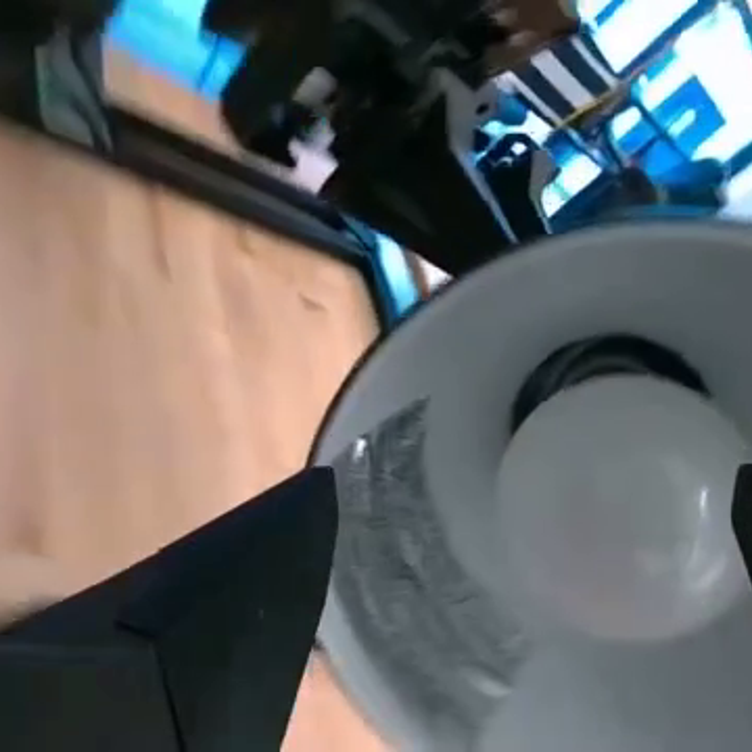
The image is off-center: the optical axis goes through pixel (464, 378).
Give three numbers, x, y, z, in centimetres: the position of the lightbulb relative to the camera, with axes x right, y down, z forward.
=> [3.6, 3.4, 17.2]
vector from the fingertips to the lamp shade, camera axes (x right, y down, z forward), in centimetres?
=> [0.7, 4.5, 6.6]
